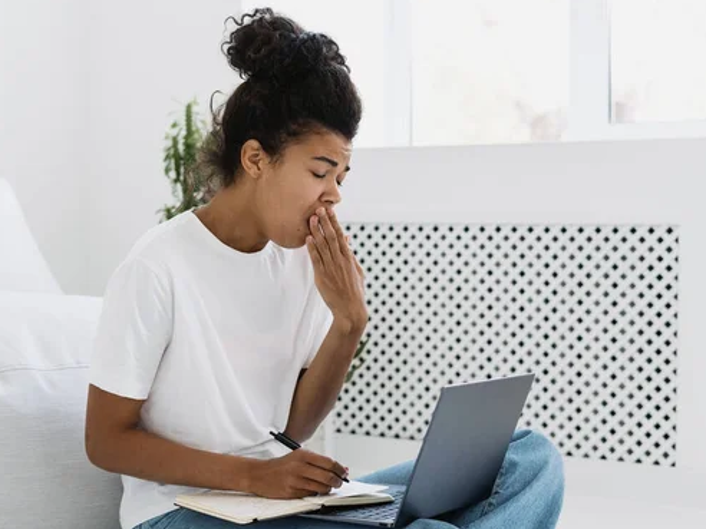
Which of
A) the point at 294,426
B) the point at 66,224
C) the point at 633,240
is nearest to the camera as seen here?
the point at 294,426

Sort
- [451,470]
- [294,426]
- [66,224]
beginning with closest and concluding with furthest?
[451,470], [294,426], [66,224]

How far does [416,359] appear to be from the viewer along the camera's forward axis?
2.95 meters

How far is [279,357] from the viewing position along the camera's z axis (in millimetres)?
1500

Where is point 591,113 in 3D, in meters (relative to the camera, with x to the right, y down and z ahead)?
(0.69, -0.44, 3.08)

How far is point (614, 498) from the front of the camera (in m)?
2.74

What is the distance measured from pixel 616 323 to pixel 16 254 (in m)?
1.54

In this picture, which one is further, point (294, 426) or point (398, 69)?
point (398, 69)

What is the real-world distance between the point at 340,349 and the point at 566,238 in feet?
4.49

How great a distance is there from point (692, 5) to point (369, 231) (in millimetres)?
1103

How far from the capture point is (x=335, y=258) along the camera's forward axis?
1.47m

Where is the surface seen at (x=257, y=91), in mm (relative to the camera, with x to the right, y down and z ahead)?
(-128, -234, 1428)

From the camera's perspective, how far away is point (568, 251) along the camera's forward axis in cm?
275

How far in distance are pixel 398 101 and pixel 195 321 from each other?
210 centimetres

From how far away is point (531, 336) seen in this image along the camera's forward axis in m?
2.80

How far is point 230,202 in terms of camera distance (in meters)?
1.48

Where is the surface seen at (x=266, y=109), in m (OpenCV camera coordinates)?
(-0.12, -0.21, 1.42)

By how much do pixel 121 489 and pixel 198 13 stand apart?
6.54ft

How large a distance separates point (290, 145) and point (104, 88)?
201 centimetres

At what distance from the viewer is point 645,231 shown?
8.76 ft

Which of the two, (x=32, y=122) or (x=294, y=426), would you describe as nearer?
(x=294, y=426)

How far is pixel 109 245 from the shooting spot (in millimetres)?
3290
